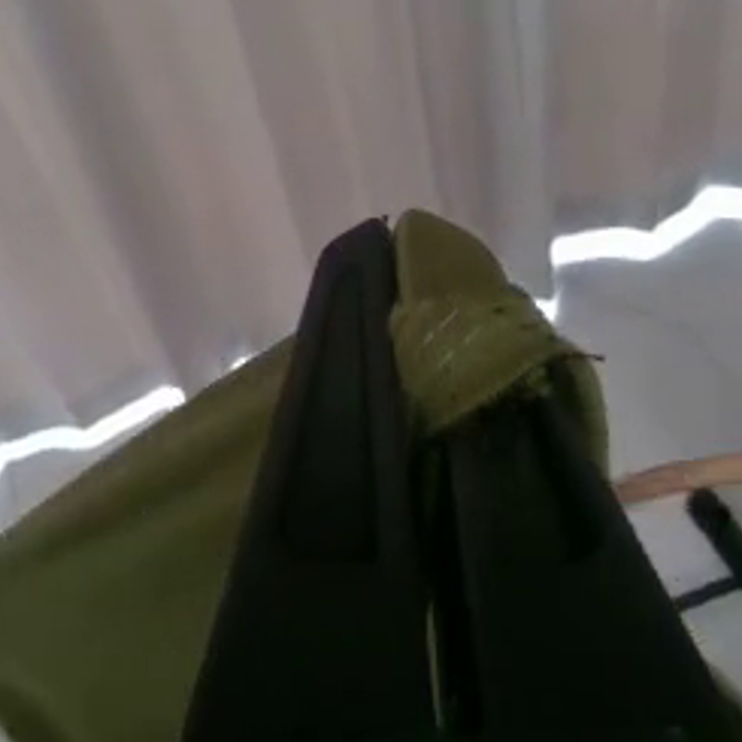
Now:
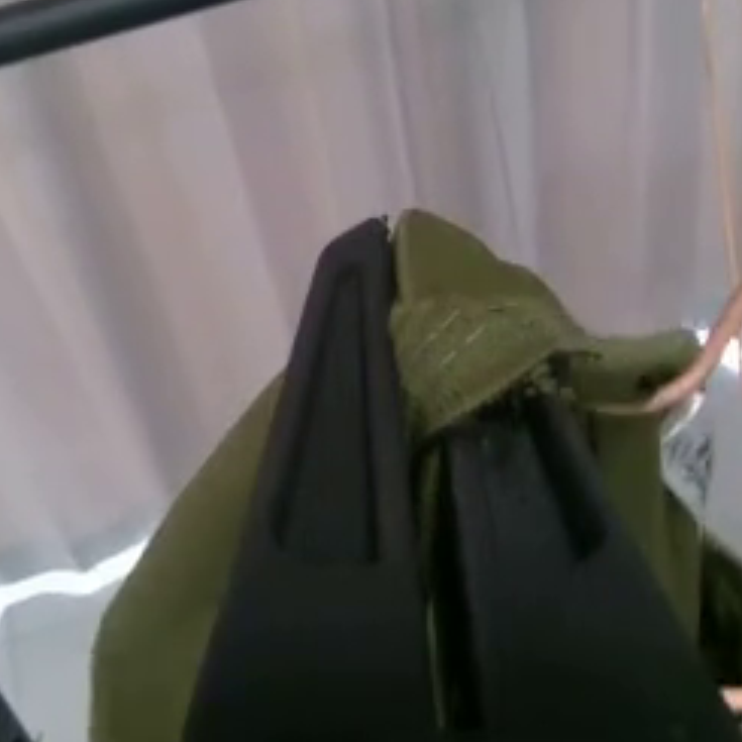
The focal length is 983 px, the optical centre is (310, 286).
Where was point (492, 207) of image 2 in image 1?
[497, 46]
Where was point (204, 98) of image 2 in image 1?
out of view
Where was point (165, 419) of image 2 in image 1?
[160, 273]
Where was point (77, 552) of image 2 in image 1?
[76, 410]
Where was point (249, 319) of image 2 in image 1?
[245, 170]
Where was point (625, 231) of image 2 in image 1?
[643, 77]
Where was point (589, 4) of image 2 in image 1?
out of view
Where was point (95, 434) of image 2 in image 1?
[89, 289]
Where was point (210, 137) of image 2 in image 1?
out of view
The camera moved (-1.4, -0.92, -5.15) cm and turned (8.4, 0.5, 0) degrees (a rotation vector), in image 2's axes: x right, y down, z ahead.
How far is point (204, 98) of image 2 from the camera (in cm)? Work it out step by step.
Same point in image 1: out of view, so can't triangulate
Depth ~ 113.1 cm
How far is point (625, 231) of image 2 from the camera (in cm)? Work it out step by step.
Same point in image 1: (643, 77)
Lens distortion: small
Without the rotation = (643, 77) rotated by (-8.4, -0.5, 0) degrees = (627, 224)
Shift in y = 224 - 231 = -7 px, too small to triangulate
Depth ~ 141.9 cm
